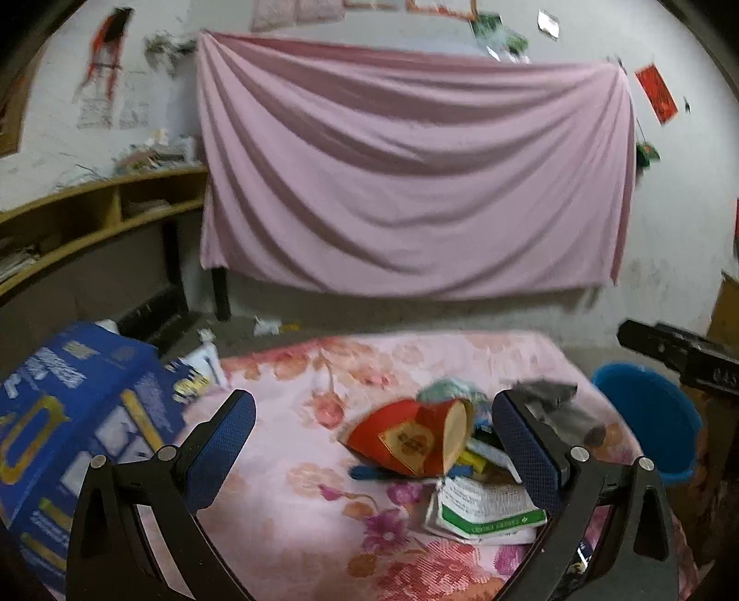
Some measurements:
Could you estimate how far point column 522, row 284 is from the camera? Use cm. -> 100.0 cm or so.
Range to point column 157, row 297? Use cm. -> Its depth is about 101.5 cm.
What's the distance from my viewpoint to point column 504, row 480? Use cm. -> Around 14.6 cm.
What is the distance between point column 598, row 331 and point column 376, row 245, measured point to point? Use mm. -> Around 1250 mm, point to point.
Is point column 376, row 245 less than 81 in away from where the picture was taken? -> yes
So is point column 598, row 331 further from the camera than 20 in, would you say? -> yes
